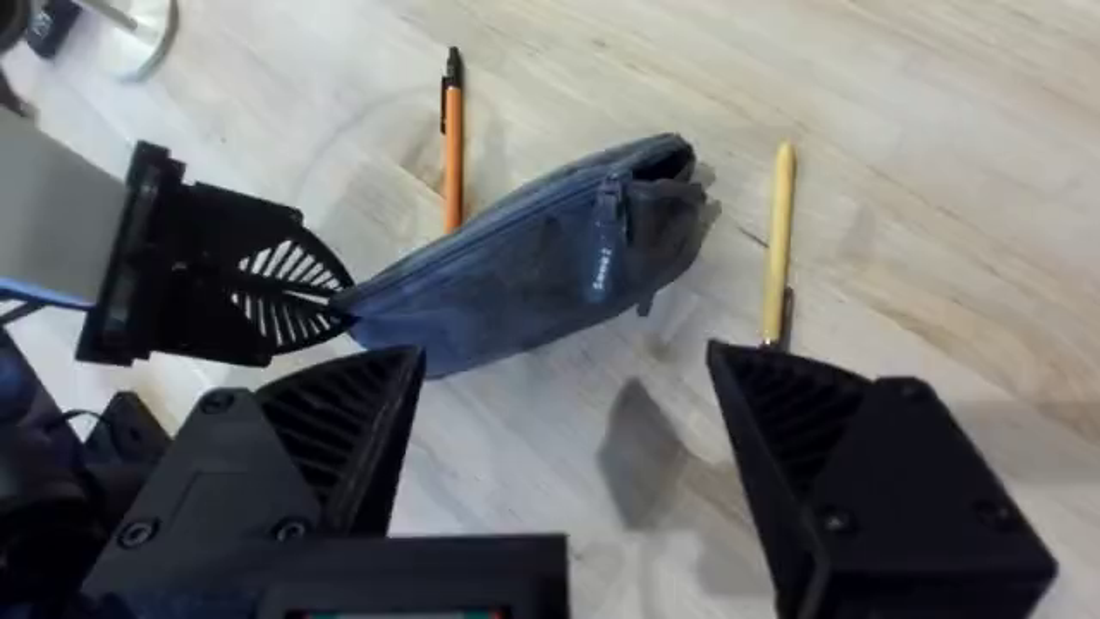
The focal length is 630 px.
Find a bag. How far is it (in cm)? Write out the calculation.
Position in the image: (568, 257)
Edge pixels: (359, 321), (701, 207)
Span in pixels = √((701 - 359)² + (321 - 207)²) = 360 px
Real span ≈ 20.0 cm
Distance from the camera = focal length × real span / span in pixels = 630 × 20.0 / 360 = 35.0 cm
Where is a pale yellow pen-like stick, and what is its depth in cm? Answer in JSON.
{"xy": [777, 300], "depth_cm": 34.3}
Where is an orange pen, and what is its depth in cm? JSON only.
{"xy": [452, 79], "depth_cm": 44.9}
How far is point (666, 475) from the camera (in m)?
0.358
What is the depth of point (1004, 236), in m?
0.315
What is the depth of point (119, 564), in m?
0.103
